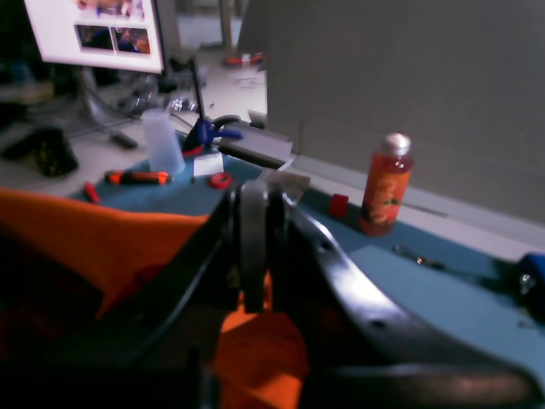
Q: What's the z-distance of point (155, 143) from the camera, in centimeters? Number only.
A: 64.2
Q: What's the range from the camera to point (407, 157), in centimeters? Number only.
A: 45.6
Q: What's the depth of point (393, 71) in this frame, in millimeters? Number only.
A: 532
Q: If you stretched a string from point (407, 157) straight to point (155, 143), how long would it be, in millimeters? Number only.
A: 480
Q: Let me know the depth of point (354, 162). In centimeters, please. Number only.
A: 66.0
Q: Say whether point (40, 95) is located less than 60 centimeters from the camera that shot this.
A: Nope.
